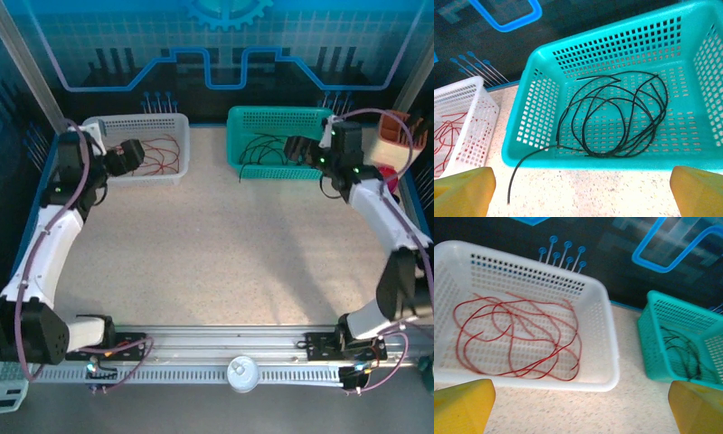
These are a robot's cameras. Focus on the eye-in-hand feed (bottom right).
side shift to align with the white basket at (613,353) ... Right 6.1 cm.
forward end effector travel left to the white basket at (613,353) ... 20.4 cm.
